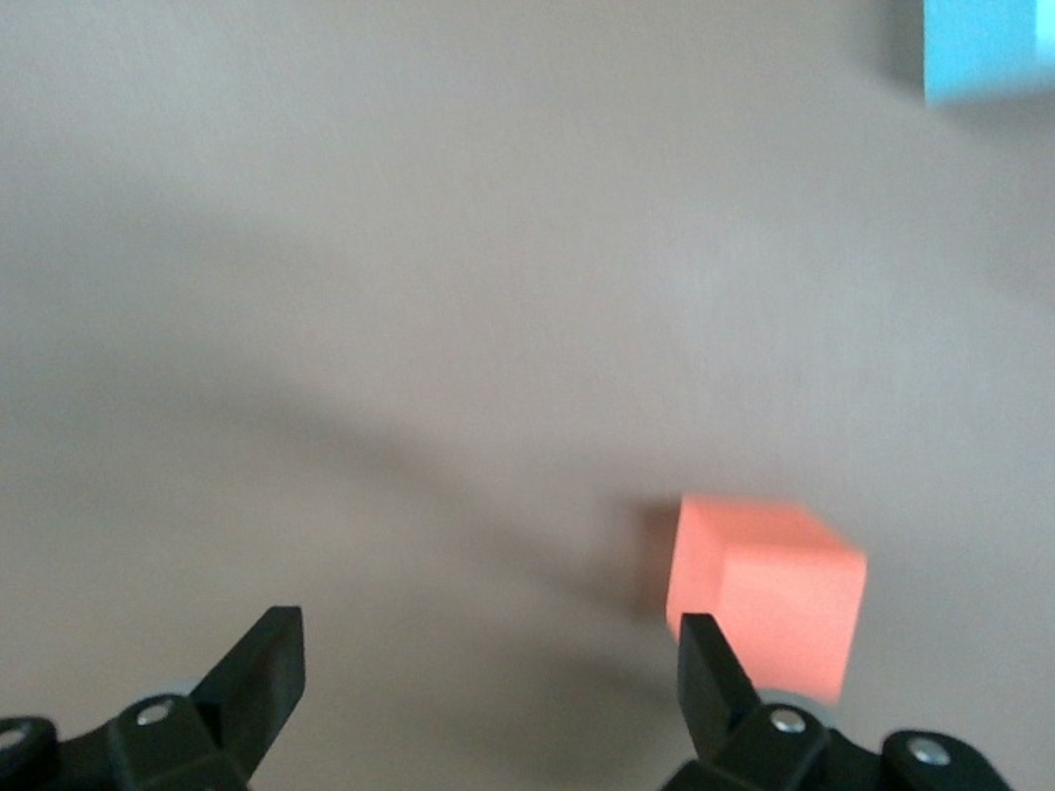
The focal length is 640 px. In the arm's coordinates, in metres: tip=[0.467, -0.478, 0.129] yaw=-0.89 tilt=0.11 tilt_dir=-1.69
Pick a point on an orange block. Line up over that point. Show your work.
Orange block: at (764, 567)
Spot straight below the gripper: (487, 489)
Offset right in the image ~ 0.101 m
Offset up in the image ~ -0.012 m
Image right, in the arm's axes = (cos(yaw), sin(yaw)) = (cos(-0.89), sin(-0.89)) = (0.629, -0.777)
Image up, in the arm's axes = (-sin(yaw), cos(yaw)) = (0.777, 0.629)
Move = offset right * image right + offset up * image up = 0.101 * (0.629, -0.777) + (-0.012) * (0.777, 0.629) = (0.054, -0.086) m
Target = tip + move = (0.467, -0.478) + (0.054, -0.086) = (0.521, -0.564) m
Length of the move = sqrt(0.054**2 + (-0.086)**2) = 0.102 m
Lined up already (within 0.02 m)? 0.102 >= 0.02, so no
